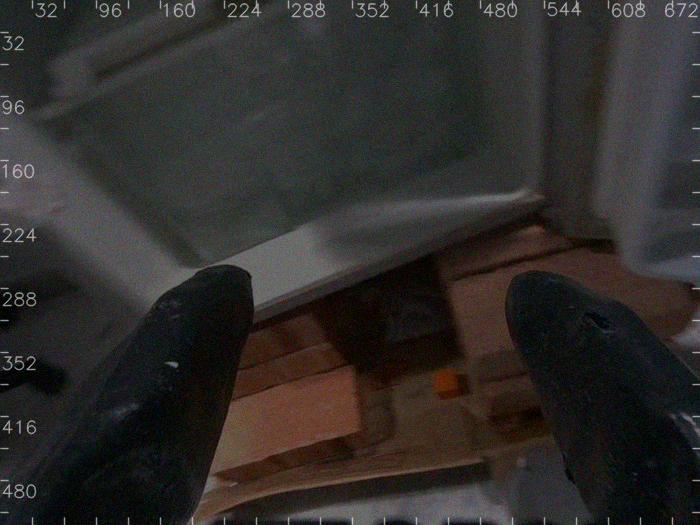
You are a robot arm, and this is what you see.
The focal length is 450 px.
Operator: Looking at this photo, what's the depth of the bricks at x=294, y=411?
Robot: approximately 544 millimeters
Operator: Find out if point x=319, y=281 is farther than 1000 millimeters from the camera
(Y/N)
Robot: N
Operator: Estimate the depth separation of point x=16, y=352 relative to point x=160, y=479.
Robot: approximately 830 millimeters
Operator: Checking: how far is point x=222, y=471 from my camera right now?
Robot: approximately 540 millimeters
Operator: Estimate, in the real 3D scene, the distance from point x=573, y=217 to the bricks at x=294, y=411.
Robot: approximately 378 millimeters
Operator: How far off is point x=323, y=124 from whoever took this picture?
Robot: approximately 431 millimeters
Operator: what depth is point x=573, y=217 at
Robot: approximately 389 millimeters
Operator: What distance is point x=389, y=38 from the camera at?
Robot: approximately 387 millimeters
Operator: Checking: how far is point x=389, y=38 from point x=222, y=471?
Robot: approximately 511 millimeters
